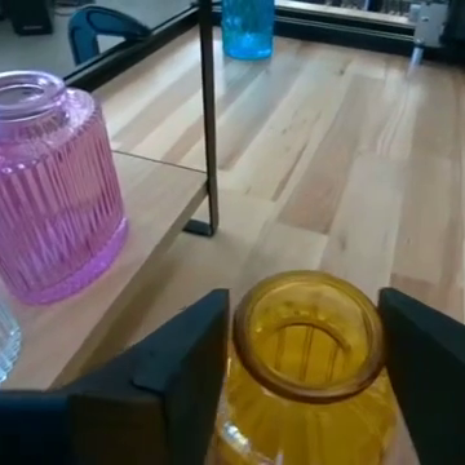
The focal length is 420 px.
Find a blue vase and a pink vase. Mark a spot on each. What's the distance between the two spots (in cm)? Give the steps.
Blue vase: pixel (238, 39), depth: about 50.2 cm
Pink vase: pixel (29, 159), depth: about 14.4 cm
Gap across the image: about 21.5 cm
Depth gap = 50.2 - 14.4 = 35.8 cm
Distance = sqrt(gap across the image^2 + depth gap^2) = sqrt(21.5^2 + 35.8^2) = 41.8 cm
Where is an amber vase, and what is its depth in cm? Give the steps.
Pixel: (308, 404)
Opposite edges: (229, 368), (382, 368)
Apparent span = 382 - 229 = 153 px
Physical span: about 3.4 cm
Distance = focal length * physical span / apparent span = 420 * 3.4 / 153 = 9.3 cm
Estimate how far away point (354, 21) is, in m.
0.59
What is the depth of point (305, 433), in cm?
9.3
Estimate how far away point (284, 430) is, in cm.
9.3
